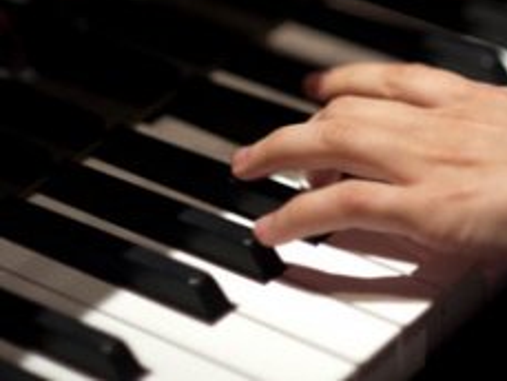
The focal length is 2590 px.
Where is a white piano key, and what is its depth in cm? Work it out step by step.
Location: (319, 264)
Edges: (85, 162), (426, 309)
Apparent size = √((426 − 85)² + (309 − 162)²) = 371 px
Real size ≈ 12.9 cm
Depth = focal length × real size ÷ apparent size = 2590 × 12.9 ÷ 371 = 90.1 cm
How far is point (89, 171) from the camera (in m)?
0.956
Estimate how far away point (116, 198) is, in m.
0.940
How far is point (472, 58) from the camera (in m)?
1.002
